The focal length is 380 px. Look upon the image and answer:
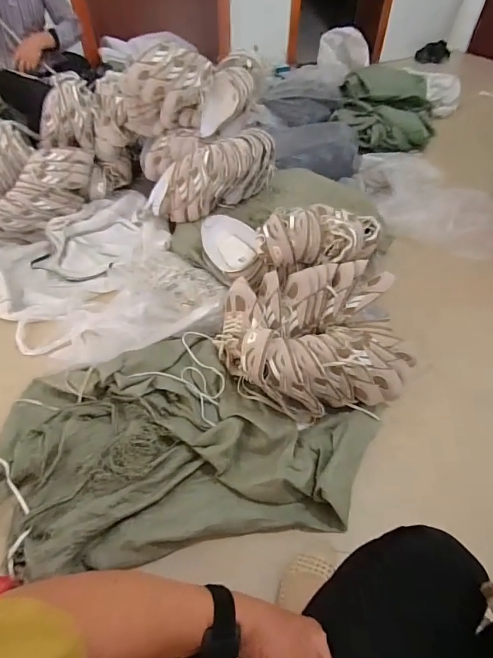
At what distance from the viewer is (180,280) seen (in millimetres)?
1156

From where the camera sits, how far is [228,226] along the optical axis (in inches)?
46.70

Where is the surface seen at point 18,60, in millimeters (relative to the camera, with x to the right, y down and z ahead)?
(-893, -1049, 1489)

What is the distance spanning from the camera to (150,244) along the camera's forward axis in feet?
4.35

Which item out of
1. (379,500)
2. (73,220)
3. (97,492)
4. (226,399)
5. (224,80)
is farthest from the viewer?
(73,220)

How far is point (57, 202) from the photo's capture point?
1406 mm

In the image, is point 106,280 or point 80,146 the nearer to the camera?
point 106,280

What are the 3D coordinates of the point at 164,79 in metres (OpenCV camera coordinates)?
(-0.276, -0.836, 1.272)

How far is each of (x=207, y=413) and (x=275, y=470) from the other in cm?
21.7

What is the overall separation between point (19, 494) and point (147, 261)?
0.73 m

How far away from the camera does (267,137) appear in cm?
126.9

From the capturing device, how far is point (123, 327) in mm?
1085

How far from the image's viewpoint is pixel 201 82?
1.28 meters

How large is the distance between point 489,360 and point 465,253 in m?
0.44

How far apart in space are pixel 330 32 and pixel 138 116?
143.8 centimetres

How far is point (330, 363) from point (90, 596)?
68.2 centimetres

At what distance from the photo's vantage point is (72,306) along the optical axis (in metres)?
1.19

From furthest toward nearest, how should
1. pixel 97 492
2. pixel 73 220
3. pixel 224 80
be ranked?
pixel 73 220
pixel 224 80
pixel 97 492

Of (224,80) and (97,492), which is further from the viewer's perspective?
(224,80)

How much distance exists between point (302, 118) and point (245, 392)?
1532 mm

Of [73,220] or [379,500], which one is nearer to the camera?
[379,500]

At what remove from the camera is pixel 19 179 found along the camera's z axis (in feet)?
4.62

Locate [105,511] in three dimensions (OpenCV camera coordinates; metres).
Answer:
(-0.281, 0.364, 0.758)
